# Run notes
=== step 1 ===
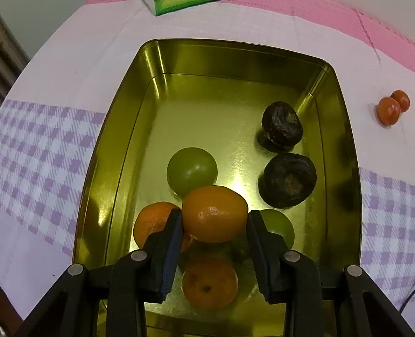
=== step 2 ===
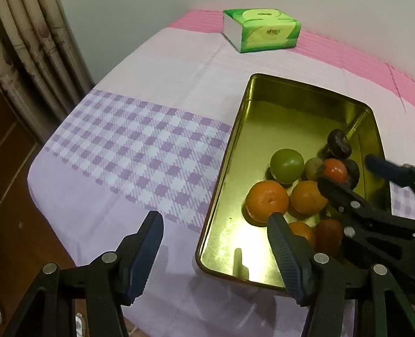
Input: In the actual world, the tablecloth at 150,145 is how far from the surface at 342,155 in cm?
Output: 23.2 cm
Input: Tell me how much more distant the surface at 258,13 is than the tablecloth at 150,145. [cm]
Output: 7.1 cm
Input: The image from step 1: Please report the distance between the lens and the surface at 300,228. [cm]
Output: 15.5 cm
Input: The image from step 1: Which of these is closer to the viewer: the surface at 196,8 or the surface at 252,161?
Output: the surface at 252,161
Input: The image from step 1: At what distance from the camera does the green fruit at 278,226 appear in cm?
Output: 12.6 cm
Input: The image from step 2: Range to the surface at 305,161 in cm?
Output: 23.6 cm
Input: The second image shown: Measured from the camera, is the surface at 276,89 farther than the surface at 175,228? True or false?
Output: true
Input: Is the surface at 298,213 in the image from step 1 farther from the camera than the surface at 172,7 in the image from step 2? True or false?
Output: false
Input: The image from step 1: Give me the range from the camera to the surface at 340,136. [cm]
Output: 14.3 cm
